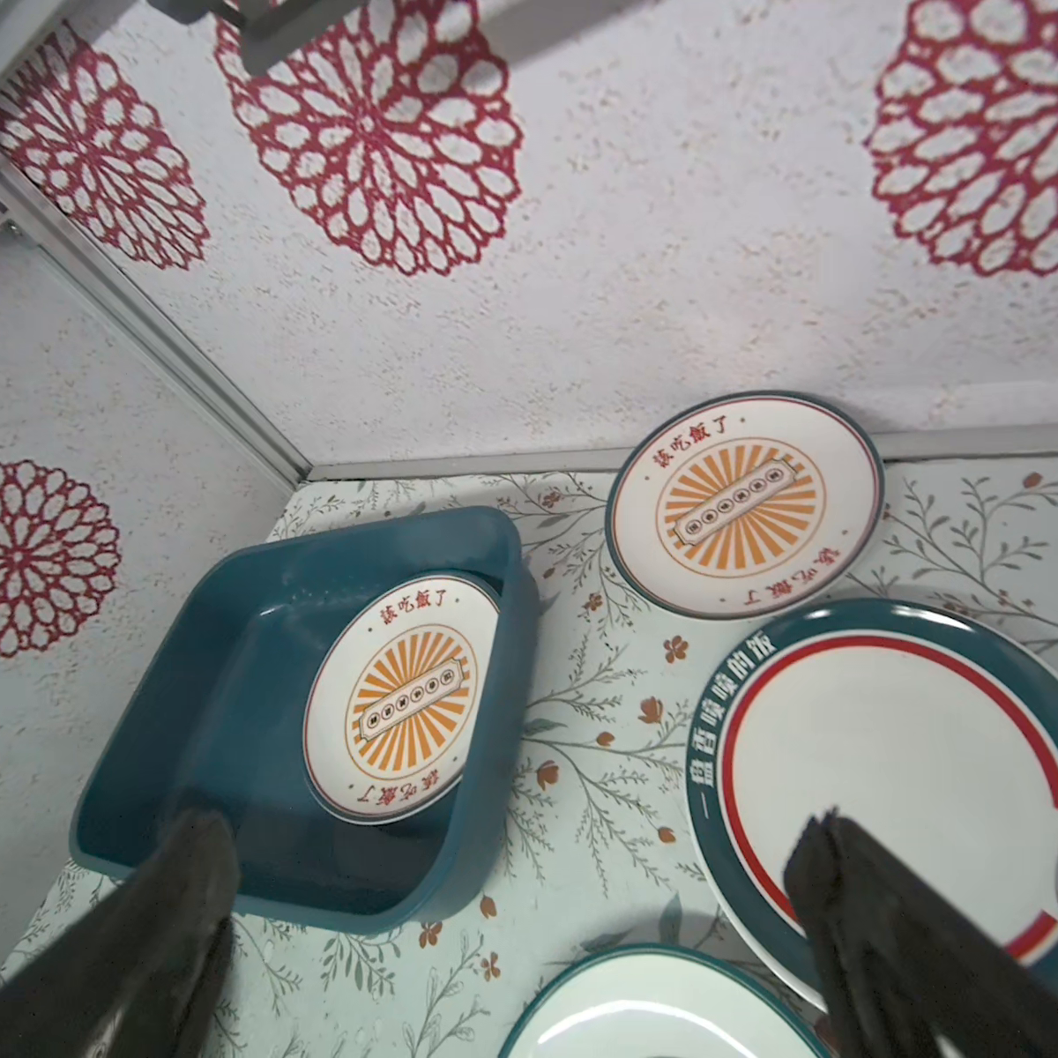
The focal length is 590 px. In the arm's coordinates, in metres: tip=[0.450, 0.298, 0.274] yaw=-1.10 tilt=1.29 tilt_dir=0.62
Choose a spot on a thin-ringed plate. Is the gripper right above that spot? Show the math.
Thin-ringed plate: pixel (395, 692)
Going straight down, the gripper lands at: (790, 1028)
Error right in the image ~ -0.223 m
Error up in the image ~ 0.195 m
Image right, in the arm's axes = (cos(yaw), sin(yaw)) = (cos(-1.10), sin(-1.10)) = (0.454, -0.891)
Image up, in the arm's axes = (-sin(yaw), cos(yaw)) = (0.891, 0.454)
Move = error right * image right + error up * image up = -0.223 * (0.454, -0.891) + 0.195 * (0.891, 0.454) = (0.073, 0.287) m
Goal = tip + move = (0.450, 0.298) + (0.073, 0.287) = (0.523, 0.585) m
Distance to move = sqrt(0.073**2 + 0.287**2) = 0.296 m
Lined up (within 0.02 m)? 0.296 >= 0.02, so no
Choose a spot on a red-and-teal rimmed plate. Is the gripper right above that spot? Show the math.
Red-and-teal rimmed plate: pixel (877, 711)
Going straight down, the gripper lands at: (790, 1028)
Error right in the image ~ 0.079 m
Error up in the image ~ 0.115 m
Image right, in the arm's axes = (cos(yaw), sin(yaw)) = (cos(-1.10), sin(-1.10)) = (0.454, -0.891)
Image up, in the arm's axes = (-sin(yaw), cos(yaw)) = (0.891, 0.454)
Move = error right * image right + error up * image up = 0.079 * (0.454, -0.891) + 0.115 * (0.891, 0.454) = (0.138, -0.018) m
Goal = tip + move = (0.450, 0.298) + (0.138, -0.018) = (0.588, 0.280) m
Distance to move = sqrt(0.138**2 + (-0.018)**2) = 0.139 m
Lined up (within 0.02 m)? 0.139 >= 0.02, so no
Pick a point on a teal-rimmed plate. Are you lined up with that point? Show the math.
Teal-rimmed plate: pixel (648, 1001)
Going straight down, the gripper lands at: (790, 1028)
Error right in the image ~ -0.063 m
Error up in the image ~ 0.014 m
Image right, in the arm's axes = (cos(yaw), sin(yaw)) = (cos(-1.10), sin(-1.10)) = (0.454, -0.891)
Image up, in the arm's axes = (-sin(yaw), cos(yaw)) = (0.891, 0.454)
Move = error right * image right + error up * image up = -0.063 * (0.454, -0.891) + 0.014 * (0.891, 0.454) = (-0.016, 0.062) m
Goal = tip + move = (0.450, 0.298) + (-0.016, 0.062) = (0.434, 0.360) m
Distance to move = sqrt((-0.016)**2 + 0.062**2) = 0.064 m
Lined up (within 0.02 m)? 0.064 >= 0.02, so no
